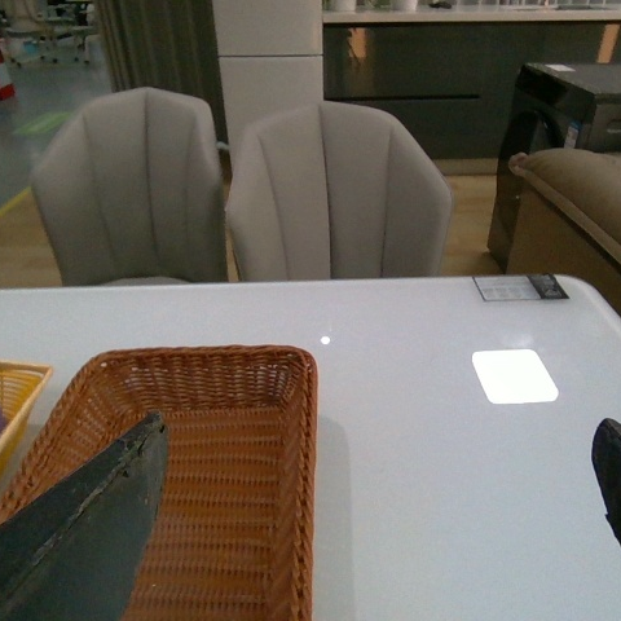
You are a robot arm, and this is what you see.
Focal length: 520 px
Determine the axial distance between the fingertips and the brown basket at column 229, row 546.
8 inches
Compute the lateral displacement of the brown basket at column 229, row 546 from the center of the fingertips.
left 4 inches
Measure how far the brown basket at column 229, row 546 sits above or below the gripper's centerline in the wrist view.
down 12 inches
